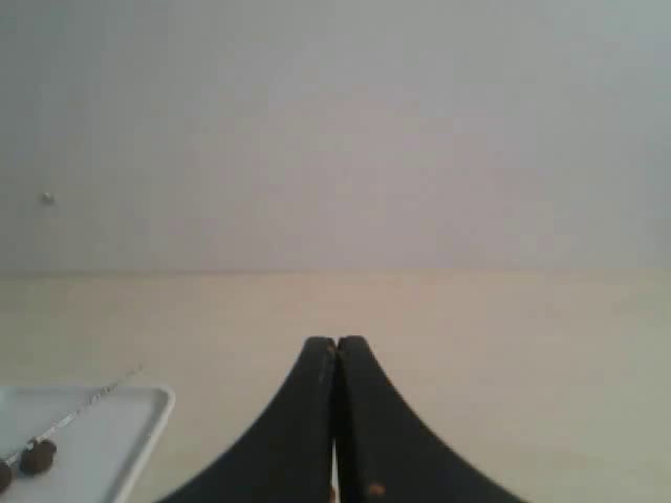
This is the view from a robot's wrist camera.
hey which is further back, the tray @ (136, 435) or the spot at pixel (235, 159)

The spot at pixel (235, 159).

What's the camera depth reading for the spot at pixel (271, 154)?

68.2 cm.

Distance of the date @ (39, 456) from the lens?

41.1 cm.

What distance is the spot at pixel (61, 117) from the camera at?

68.0 cm.

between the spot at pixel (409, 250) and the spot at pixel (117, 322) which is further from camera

The spot at pixel (409, 250).

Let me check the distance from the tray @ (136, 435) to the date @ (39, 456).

7.3 cm.

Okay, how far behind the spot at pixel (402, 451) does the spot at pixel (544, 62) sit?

55.4 cm.

